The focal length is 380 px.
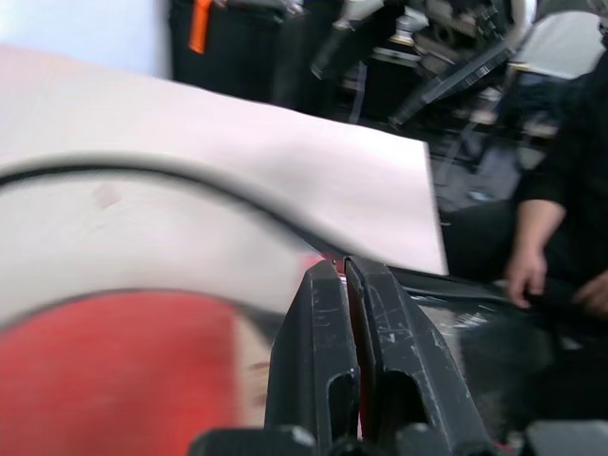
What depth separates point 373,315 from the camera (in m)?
0.070

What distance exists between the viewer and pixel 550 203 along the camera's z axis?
2.452 feet

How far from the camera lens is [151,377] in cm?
18.9

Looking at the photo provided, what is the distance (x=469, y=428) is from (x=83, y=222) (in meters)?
0.307

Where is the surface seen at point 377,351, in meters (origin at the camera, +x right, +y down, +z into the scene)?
(0.012, 0.021, 0.064)

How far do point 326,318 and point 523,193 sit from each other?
2.827ft

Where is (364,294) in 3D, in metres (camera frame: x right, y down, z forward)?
(0.012, 0.013, 0.076)

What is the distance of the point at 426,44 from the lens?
0.209 m

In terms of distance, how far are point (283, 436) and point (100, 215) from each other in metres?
0.298

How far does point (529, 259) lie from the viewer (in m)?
0.693

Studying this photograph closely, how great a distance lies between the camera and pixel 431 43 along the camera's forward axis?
206 mm

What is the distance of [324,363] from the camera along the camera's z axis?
0.062m

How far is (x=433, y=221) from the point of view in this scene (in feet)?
1.339

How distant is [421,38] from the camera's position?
0.211 metres

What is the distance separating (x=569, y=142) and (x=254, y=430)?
36.68 inches

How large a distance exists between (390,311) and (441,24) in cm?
19.1

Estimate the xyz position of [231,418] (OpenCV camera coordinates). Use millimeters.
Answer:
(-36, 92, 181)

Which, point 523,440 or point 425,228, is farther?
point 425,228
